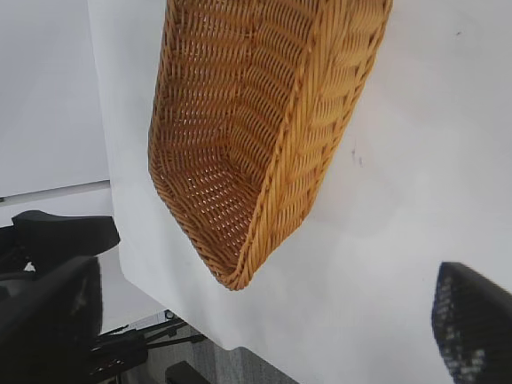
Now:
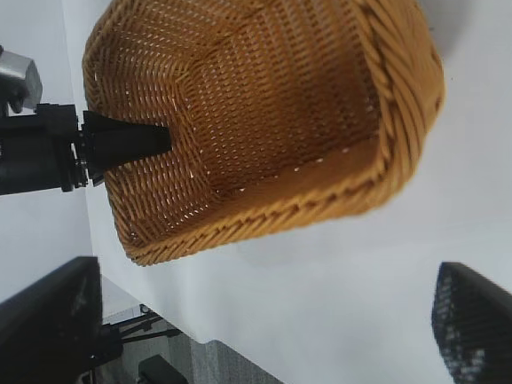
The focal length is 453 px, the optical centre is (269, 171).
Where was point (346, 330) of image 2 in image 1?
[374, 337]
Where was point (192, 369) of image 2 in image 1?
[216, 375]
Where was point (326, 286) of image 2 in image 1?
[352, 292]
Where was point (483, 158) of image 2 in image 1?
out of view
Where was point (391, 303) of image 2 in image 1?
[420, 310]
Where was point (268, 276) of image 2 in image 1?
[293, 281]
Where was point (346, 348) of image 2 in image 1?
[374, 355]
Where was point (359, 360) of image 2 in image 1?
[388, 368]
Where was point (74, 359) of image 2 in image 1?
on the gripper
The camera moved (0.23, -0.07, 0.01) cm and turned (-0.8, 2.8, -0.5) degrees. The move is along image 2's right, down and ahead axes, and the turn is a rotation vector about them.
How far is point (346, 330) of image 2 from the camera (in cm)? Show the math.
Match in image 1: (374, 337)
Lens distortion: small
Without the rotation = (374, 337) rotated by (0.8, -2.8, 0.5) degrees = (349, 329)
Shift in x = 349 - 346 = 3 px, too small to triangulate
Depth ≈ 37.1 cm
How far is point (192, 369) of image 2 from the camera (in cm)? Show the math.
Match in image 1: (216, 375)
Lens distortion: small
Without the rotation = (216, 375) rotated by (0.8, -2.8, 0.5) degrees = (192, 368)
Shift in y = 368 - 369 = -1 px, too small to triangulate
Depth ≈ 214.8 cm
